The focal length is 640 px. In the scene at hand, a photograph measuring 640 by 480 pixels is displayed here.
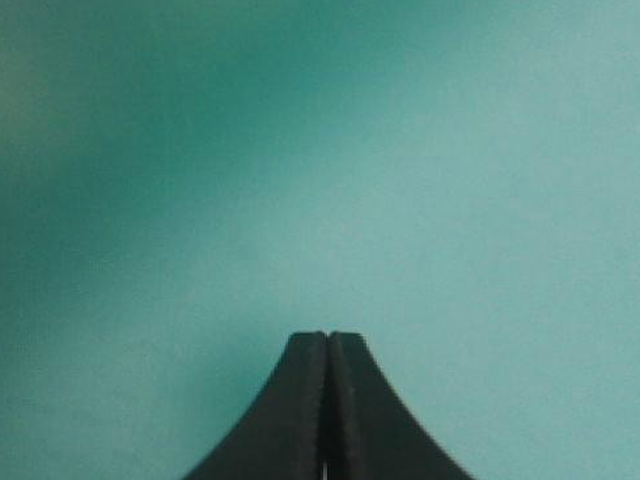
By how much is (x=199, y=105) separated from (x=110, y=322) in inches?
5.05

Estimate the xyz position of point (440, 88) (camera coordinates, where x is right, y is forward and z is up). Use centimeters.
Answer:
(7.2, 38.5, 9.1)

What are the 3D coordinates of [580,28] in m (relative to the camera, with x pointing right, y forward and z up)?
(0.163, 0.402, 0.133)

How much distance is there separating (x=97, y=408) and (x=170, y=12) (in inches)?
8.75

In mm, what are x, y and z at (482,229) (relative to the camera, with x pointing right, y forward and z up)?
(93, 373, 6)

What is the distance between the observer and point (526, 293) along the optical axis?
0.370 metres

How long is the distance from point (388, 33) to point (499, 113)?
0.271 ft

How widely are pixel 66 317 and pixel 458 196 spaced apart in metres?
0.224

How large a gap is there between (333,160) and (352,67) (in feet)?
0.194

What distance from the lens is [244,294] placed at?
34.8cm

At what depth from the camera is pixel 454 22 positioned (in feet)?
1.291

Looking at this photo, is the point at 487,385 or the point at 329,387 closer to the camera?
the point at 329,387

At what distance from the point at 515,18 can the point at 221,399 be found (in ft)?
0.936

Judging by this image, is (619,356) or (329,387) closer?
(329,387)

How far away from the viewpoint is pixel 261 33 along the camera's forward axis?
0.376 meters

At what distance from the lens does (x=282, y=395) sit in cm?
9.5

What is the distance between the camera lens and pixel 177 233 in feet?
1.153

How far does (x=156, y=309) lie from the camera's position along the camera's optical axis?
0.343m

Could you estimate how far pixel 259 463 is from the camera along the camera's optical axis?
0.077 m

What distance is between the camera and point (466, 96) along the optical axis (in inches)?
15.19
